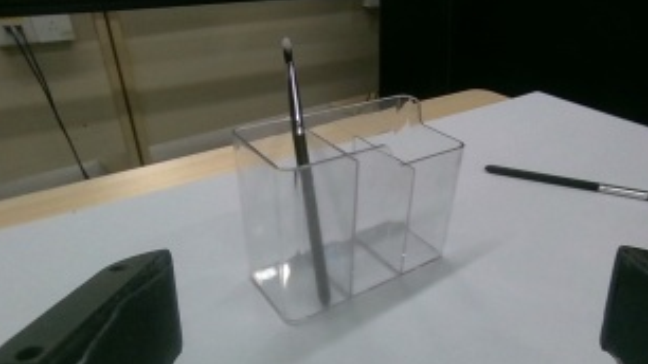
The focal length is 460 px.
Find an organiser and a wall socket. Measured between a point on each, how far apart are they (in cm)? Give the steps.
Organiser: pixel (346, 214), depth ≈ 24.6 cm
Wall socket: pixel (47, 28), depth ≈ 112.7 cm
Offset across the image ≈ 89.5 cm
Depth offset = 112.7 - 24.6 = 88.1 cm
Straight-line distance = sqrt(offset across the image^2 + depth offset^2) = sqrt(89.5^2 + 88.1^2) = 125.6 cm
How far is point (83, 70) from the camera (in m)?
1.234
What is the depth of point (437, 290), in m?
0.297
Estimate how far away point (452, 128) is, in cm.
53.1
